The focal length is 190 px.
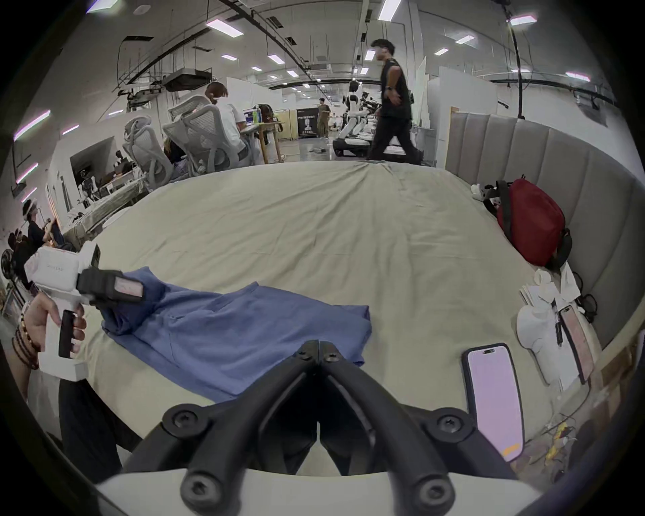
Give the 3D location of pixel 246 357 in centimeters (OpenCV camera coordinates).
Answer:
(-7.8, 10.1, 16.8)

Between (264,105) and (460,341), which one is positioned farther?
(264,105)

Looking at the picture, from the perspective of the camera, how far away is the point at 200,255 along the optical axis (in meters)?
0.339

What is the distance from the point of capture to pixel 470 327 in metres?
0.198

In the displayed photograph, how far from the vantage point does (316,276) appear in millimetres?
287

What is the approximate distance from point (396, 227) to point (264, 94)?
8345 mm

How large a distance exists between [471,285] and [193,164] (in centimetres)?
170.2

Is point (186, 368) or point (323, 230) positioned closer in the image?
point (186, 368)

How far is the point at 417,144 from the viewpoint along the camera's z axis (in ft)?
8.854

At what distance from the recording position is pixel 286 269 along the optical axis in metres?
0.301

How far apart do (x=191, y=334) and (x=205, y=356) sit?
3.7 centimetres

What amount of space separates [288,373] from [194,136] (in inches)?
58.43

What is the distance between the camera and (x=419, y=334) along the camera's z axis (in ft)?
0.669

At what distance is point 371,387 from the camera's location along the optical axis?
6.2 centimetres

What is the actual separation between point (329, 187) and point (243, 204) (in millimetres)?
273

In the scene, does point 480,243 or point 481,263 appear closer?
point 481,263

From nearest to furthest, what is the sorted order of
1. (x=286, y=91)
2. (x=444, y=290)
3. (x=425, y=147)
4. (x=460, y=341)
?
(x=460, y=341), (x=444, y=290), (x=425, y=147), (x=286, y=91)

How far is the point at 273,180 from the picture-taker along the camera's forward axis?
689 millimetres

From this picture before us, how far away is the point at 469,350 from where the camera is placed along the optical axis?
0.170 m

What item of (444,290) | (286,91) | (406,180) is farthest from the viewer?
(286,91)

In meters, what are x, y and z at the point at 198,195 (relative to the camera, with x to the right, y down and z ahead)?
(-0.524, -0.265, 0.669)

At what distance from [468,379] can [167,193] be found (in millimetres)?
1358

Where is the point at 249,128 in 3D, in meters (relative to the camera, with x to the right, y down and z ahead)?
(-0.571, -1.008, 1.195)
